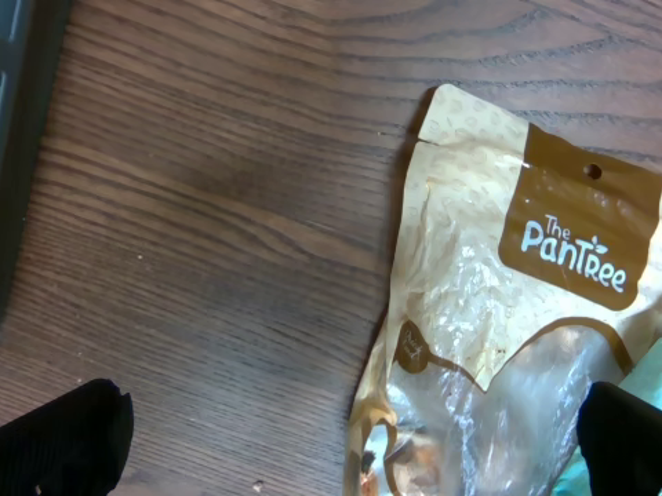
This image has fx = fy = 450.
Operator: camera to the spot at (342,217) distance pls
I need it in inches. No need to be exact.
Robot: about 8 in
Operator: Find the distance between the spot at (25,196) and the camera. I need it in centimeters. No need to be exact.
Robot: about 22 cm
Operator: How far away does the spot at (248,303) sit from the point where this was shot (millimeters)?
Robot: about 224 mm
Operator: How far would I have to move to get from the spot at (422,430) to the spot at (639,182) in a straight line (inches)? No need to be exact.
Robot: about 6 in
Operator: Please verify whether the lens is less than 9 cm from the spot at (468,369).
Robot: no
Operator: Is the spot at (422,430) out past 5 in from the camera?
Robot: yes
